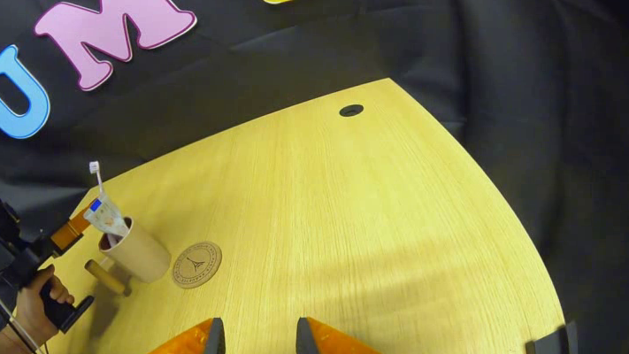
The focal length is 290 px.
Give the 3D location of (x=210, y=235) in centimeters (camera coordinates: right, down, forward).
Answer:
(-16.6, 10.8, 42.6)

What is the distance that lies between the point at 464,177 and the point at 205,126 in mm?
650

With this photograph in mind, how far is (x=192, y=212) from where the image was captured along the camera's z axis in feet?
1.62

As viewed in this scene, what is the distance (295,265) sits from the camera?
322 mm

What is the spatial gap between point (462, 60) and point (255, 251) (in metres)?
0.63

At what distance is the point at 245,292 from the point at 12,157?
105.7 centimetres

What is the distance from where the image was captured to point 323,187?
1.382 feet

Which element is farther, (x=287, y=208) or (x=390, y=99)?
(x=390, y=99)

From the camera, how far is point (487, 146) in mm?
572

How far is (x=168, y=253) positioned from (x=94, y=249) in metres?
0.32

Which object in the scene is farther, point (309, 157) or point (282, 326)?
point (309, 157)

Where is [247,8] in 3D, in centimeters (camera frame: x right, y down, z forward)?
(-12.1, -42.7, 51.5)

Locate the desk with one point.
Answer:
[358, 227]

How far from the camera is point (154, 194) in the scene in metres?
0.61

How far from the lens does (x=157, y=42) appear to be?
52.2 centimetres

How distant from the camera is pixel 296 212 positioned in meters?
0.40

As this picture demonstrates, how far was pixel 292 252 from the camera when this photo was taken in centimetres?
34.0

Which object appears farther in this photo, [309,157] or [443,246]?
[309,157]
